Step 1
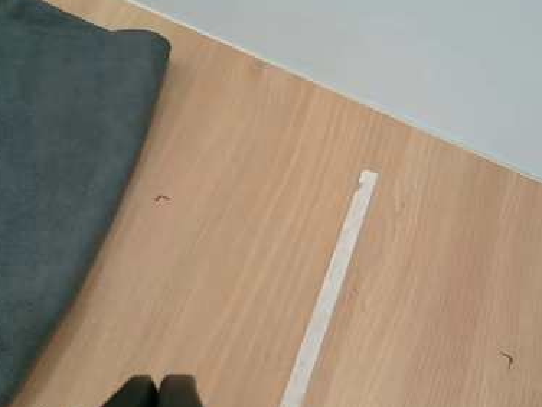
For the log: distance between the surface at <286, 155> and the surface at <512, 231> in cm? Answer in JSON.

{"result_cm": 17.7}

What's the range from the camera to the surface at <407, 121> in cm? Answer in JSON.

{"result_cm": 45.9}

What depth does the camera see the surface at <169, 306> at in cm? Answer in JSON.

{"result_cm": 34.4}

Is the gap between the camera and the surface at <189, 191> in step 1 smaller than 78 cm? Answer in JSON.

{"result": true}

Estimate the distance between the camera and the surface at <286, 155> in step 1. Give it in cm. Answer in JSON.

{"result_cm": 41.6}

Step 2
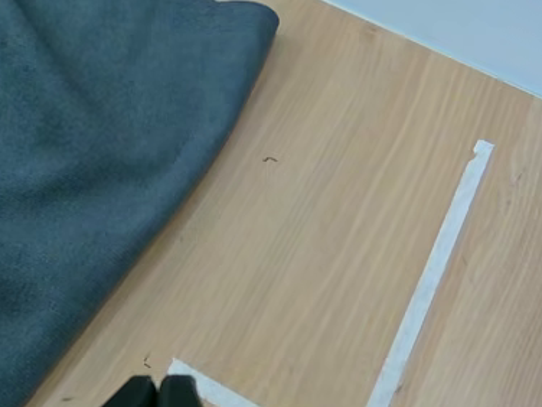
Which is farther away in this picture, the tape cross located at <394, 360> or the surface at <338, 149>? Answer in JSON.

{"result": "surface at <338, 149>"}

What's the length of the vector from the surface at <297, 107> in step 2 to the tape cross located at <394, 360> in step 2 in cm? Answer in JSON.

{"result_cm": 18.5}

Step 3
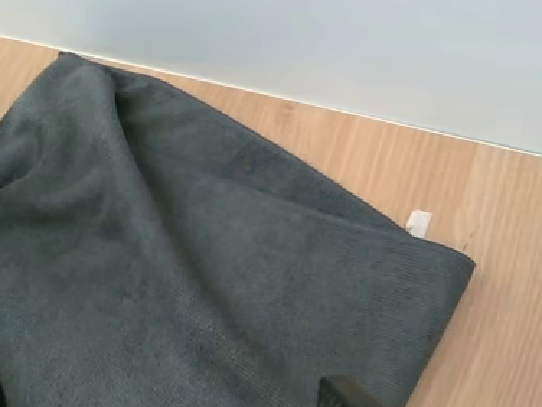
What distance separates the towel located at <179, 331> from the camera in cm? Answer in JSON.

{"result_cm": 34.6}

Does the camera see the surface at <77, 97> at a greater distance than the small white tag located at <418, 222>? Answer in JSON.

{"result": true}

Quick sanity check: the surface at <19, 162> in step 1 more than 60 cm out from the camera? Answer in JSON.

{"result": false}

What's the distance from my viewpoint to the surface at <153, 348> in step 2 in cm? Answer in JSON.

{"result_cm": 32.4}

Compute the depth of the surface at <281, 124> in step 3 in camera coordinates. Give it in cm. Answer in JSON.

{"result_cm": 40.5}

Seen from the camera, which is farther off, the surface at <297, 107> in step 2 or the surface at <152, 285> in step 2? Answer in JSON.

{"result": "surface at <297, 107> in step 2"}

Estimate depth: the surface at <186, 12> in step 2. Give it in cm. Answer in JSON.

{"result_cm": 42.7}

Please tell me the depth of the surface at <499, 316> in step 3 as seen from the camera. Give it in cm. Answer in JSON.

{"result_cm": 32.3}

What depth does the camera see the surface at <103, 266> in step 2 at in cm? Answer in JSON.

{"result_cm": 33.5}

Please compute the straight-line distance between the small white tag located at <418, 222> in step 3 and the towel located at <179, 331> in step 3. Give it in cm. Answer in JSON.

{"result_cm": 16.4}

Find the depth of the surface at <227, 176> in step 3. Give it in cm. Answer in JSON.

{"result_cm": 39.2}

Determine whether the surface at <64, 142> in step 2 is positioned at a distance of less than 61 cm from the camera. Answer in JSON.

{"result": true}

